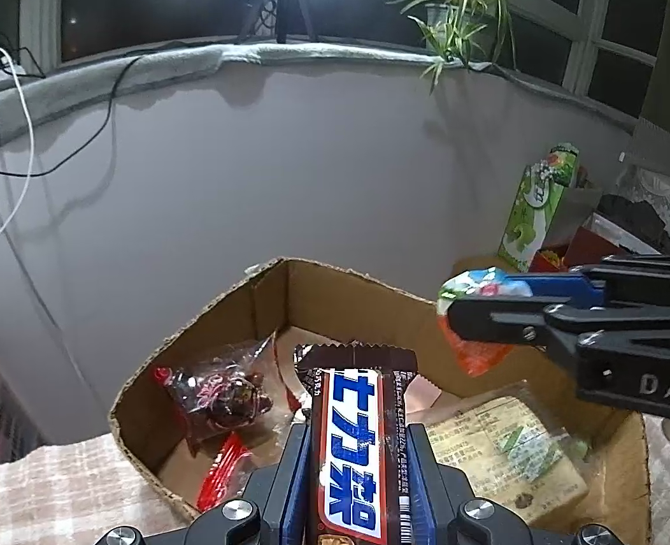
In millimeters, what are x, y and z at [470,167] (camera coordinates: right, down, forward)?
(267, -218, 738)

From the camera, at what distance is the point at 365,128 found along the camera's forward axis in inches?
23.71

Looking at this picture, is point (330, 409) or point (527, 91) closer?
point (330, 409)

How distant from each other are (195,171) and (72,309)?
0.30 m

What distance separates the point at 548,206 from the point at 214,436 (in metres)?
0.82

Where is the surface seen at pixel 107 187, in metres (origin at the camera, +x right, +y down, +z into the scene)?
(-0.319, -0.131, 0.478)

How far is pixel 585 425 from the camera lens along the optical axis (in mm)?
206

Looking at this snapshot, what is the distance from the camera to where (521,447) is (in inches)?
6.91

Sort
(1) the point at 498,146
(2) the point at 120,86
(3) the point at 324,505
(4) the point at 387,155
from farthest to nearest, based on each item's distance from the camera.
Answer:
(1) the point at 498,146 → (4) the point at 387,155 → (2) the point at 120,86 → (3) the point at 324,505

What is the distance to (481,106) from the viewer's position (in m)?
0.66

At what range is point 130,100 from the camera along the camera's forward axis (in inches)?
17.04

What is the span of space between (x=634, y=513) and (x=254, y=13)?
700mm

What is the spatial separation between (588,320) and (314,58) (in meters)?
0.53

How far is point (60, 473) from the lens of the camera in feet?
0.57

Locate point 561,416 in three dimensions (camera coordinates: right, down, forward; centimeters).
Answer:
(15.1, 9.1, 21.5)

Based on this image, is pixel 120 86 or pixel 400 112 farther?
pixel 400 112

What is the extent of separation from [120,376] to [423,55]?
78.3 centimetres

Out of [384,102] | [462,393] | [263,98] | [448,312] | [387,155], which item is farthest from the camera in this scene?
[387,155]

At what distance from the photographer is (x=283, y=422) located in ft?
0.72

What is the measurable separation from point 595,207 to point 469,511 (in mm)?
982

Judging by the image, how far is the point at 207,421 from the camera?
7.19 inches

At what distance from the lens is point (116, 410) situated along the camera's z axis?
0.15m

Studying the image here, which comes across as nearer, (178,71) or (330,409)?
(330,409)
